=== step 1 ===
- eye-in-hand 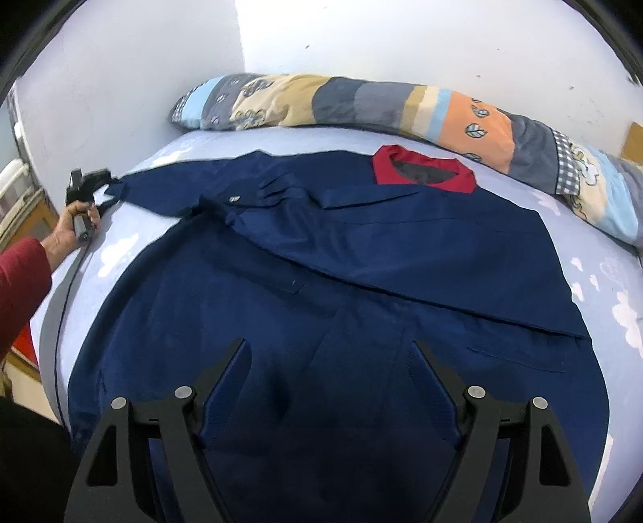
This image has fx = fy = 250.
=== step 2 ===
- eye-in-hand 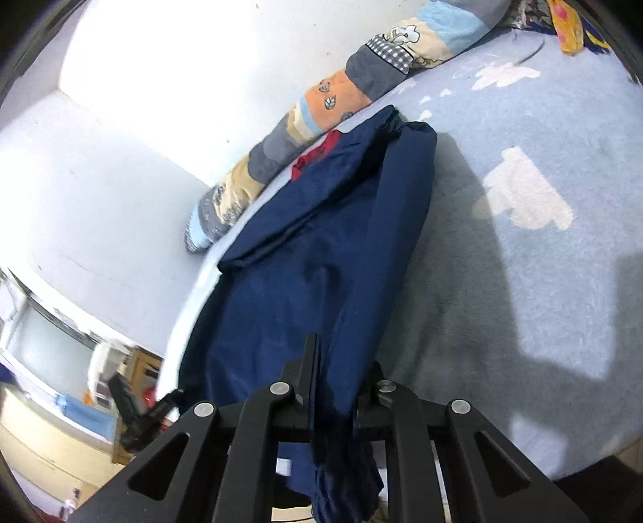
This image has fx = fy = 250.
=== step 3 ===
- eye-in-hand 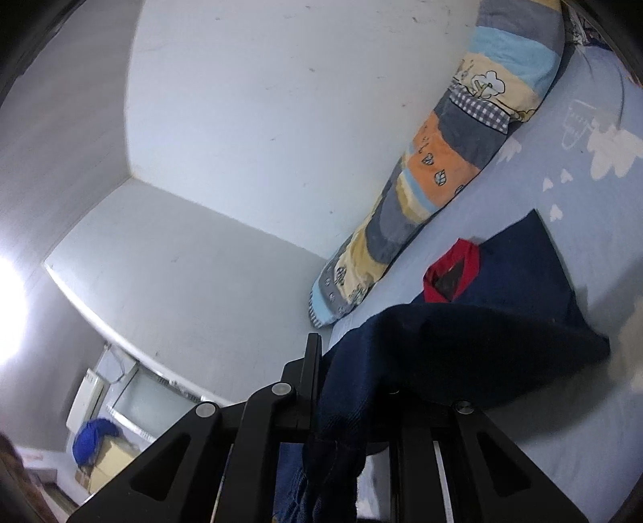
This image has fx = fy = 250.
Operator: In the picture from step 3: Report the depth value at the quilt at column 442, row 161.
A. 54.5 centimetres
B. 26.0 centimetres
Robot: A.
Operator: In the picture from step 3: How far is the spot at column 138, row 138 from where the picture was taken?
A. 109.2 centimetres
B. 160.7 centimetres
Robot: A.
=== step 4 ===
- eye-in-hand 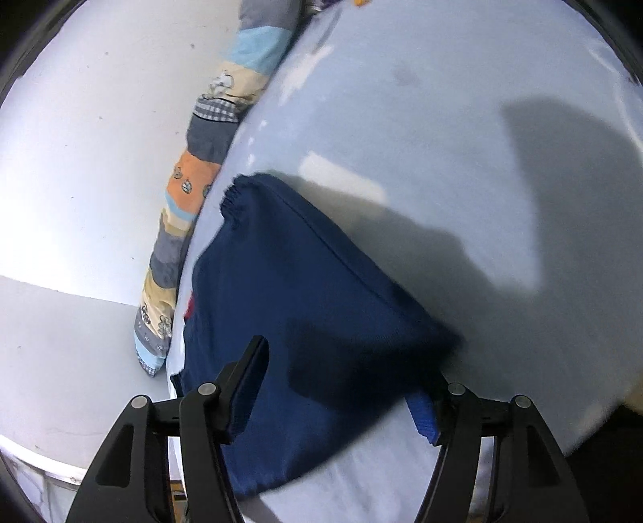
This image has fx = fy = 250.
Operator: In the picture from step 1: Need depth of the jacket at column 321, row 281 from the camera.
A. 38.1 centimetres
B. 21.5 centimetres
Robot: B.
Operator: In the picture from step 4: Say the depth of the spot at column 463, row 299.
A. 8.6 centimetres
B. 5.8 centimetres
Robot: A.
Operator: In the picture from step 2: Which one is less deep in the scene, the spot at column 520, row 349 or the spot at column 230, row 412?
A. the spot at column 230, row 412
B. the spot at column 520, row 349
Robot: A.
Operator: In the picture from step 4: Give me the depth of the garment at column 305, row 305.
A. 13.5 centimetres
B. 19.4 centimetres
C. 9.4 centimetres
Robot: A.
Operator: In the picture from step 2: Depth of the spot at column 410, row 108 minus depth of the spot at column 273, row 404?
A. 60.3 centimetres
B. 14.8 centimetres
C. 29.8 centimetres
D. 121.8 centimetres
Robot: C.
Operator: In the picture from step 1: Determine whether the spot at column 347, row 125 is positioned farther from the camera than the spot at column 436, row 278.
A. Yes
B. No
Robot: A.
